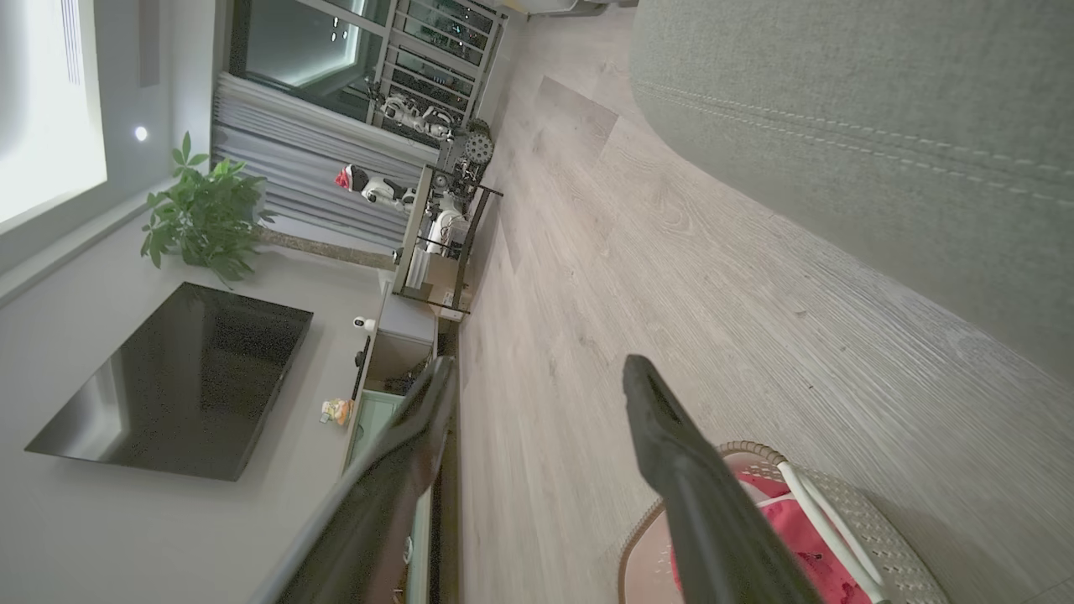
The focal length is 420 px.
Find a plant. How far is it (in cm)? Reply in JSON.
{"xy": [205, 210], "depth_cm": 295.9}
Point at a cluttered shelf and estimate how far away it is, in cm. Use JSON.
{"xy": [445, 226], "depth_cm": 312.5}
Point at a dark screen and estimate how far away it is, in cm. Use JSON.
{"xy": [185, 378], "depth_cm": 200.5}
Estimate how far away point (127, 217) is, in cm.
288.2
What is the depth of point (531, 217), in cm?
180.0
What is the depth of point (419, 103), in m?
3.299
